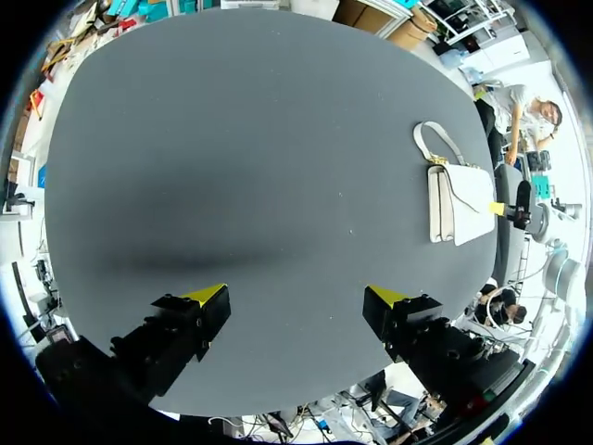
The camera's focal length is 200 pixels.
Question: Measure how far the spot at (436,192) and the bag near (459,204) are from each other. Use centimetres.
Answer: 4.7 cm

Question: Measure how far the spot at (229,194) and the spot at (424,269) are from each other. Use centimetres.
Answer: 32.9 cm

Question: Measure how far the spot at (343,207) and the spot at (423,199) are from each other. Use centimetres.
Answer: 16.4 cm

